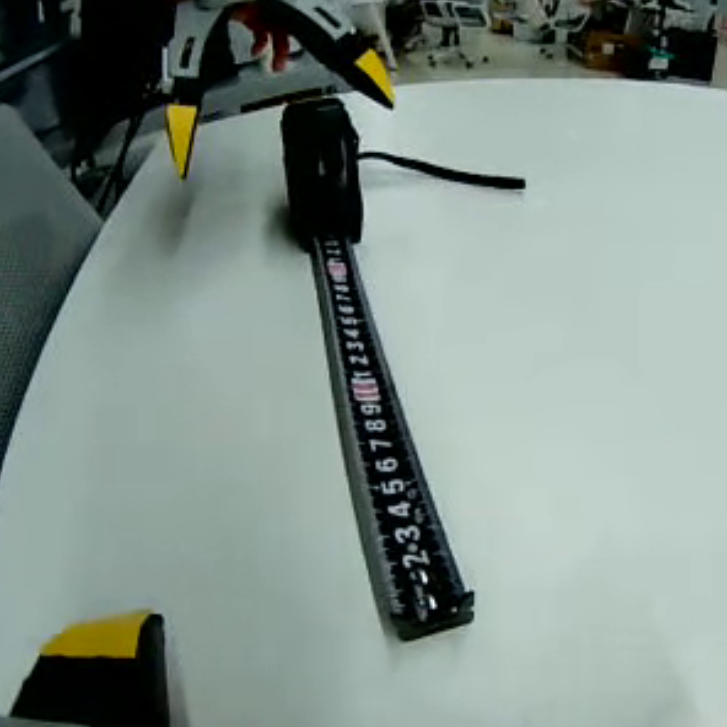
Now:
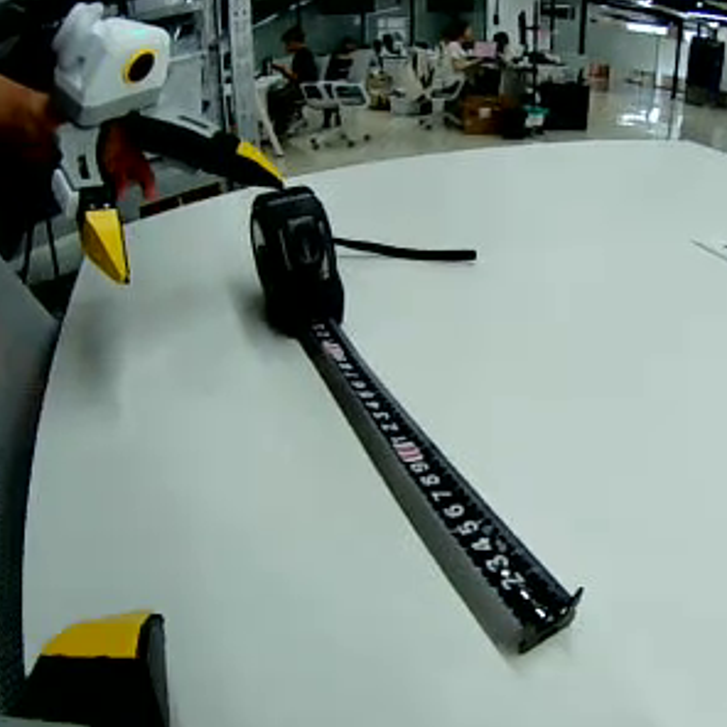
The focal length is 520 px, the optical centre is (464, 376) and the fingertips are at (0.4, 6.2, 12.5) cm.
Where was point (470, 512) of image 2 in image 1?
[402, 469]
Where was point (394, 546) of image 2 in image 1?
[328, 491]
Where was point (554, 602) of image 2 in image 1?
[448, 596]
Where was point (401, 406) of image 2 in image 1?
[379, 338]
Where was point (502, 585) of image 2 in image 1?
[402, 561]
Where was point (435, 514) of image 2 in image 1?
[363, 466]
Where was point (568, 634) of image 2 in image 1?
[460, 633]
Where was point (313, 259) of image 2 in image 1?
[327, 173]
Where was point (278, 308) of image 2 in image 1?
[299, 220]
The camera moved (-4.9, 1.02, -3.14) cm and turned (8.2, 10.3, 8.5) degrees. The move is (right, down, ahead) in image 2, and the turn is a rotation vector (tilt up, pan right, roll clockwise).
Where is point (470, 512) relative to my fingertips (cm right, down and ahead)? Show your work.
Match in image 1: (402, 469)
Lens distortion: small
Corrected for the turn = (402, 469) rotated by (-8.2, -10.3, -8.5) degrees = (321, 570)
Disparity in x = 321 − 470 = -149 px
Pixels from centre = 321 − 464 = -143 px
Depth = (focal length × move right − pixels from centre × move ahead) ÷ disparity = (520 × (-4.9) − (-143) × (-3.14)) ÷ (-149) = (-2548 − 449.02) ÷ (-149) = -2997.02 ÷ (-149) = 20.1 cm
Right of the camera = (x − centre x) × depth ÷ focal length = (470 − 464) × 20.1 ÷ 520 = 0.2 cm
Down from the camera = (y − centre y) × depth ÷ focal length = (512 − 376) × 20.1 ÷ 520 = 5.3 cm
From the fingertips = (right, down, depth) − fingertips = (0.2, 5.3, 20.1) − (0.4, 6.2, 12.5) = (-0.2, -0.9, 7.6) cm
Between the fingers? no
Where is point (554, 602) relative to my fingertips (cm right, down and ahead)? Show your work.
Match in image 1: (448, 596)
Lens distortion: large, but it has little effect on this depth
Corrected for the turn = (448, 596) rotated by (-8.2, -10.3, -8.5) degrees = (390, 702)
Disparity in x = 390 − 554 = -164 px
Pixels from centre = 390 − 464 = -74 px
Depth = (focal length × move right − pixels from centre × move ahead) ÷ disparity = (520 × (-4.9) − (-74) × (-3.14)) ÷ (-164) = (-2548 − 232.36) ÷ (-164) = -2780.36 ÷ (-164) = 17.0 cm
Right of the camera ≈ 3.2 cm
Down from the camera ≈ 8.0 cm
From the fingertips = (right, down, depth) − fingertips = (3.2, 8.0, 17.0) − (0.4, 6.2, 12.5) = (2.8, 1.8, 4.5) cm
Between the fingers? no
